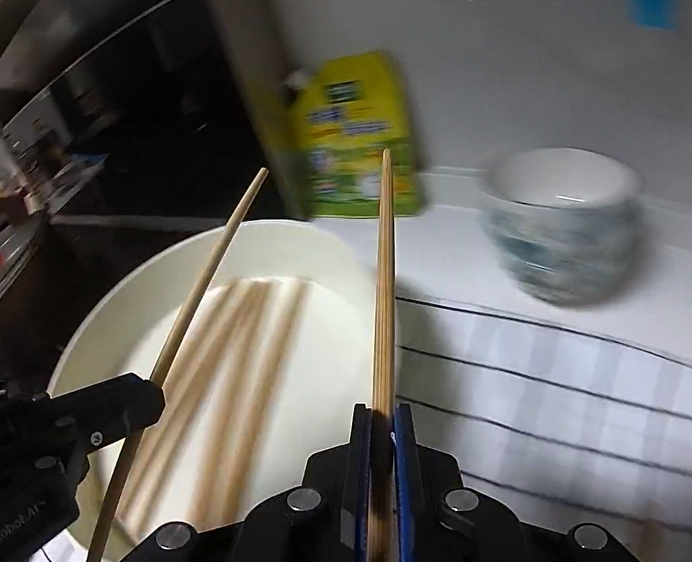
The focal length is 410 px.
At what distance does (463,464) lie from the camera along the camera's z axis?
23.4 centimetres

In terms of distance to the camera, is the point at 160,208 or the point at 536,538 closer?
the point at 536,538

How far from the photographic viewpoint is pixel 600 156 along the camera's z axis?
0.27 m

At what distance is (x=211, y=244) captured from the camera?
14.46 inches

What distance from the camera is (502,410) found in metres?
0.25

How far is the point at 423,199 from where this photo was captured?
0.44m

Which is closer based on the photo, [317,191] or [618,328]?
[618,328]

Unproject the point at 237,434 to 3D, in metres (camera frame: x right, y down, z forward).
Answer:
(-0.078, 0.106, 0.269)

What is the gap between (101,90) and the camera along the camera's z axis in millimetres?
453

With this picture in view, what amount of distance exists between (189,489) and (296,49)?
0.42 m

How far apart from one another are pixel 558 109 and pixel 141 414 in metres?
0.38

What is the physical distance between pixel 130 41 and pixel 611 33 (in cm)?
47.5

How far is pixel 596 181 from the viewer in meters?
0.28

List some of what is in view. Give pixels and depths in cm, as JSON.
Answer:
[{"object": "plate", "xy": [154, 268], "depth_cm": 36.3}]

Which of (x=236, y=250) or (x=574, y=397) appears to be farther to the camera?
(x=236, y=250)

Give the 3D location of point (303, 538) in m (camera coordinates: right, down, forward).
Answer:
(-0.009, 0.049, 0.068)

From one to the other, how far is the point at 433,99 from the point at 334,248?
188mm

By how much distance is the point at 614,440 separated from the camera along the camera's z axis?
0.21m
